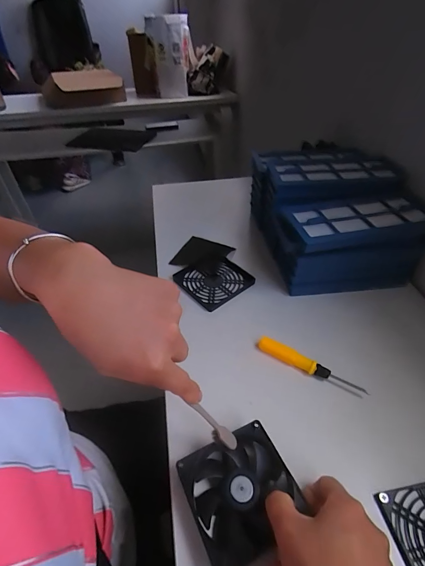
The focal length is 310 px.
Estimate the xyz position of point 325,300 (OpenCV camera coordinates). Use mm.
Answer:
(172, 26, 474)

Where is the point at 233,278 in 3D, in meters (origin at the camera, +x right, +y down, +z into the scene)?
(0.035, -0.008, 0.514)

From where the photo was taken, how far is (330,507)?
23.8 centimetres

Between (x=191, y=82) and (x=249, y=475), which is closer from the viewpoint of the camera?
(x=249, y=475)

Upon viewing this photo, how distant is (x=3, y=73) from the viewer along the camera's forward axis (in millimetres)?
1891

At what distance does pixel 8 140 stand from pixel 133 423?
1.455 metres

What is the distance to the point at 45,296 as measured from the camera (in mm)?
216

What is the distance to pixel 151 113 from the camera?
144.6 centimetres

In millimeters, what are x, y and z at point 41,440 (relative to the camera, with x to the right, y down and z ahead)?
(-126, 117, 231)

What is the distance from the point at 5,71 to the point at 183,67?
4.513 ft

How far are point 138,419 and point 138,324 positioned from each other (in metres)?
0.504

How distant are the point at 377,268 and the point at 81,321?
41.8 cm

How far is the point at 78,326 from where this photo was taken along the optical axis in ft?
0.712

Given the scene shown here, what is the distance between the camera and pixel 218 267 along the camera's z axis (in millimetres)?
532

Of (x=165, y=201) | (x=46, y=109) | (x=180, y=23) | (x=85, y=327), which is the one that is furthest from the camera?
(x=46, y=109)

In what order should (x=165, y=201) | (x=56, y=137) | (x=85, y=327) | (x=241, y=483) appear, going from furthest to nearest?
(x=56, y=137), (x=165, y=201), (x=241, y=483), (x=85, y=327)

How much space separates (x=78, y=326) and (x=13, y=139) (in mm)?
1607

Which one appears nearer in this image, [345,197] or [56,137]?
[345,197]

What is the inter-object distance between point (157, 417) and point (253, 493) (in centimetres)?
40.8

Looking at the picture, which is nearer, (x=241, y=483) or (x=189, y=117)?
(x=241, y=483)

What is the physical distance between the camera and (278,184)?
481 millimetres

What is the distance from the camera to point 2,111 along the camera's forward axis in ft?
4.020

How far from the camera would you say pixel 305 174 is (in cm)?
49.7
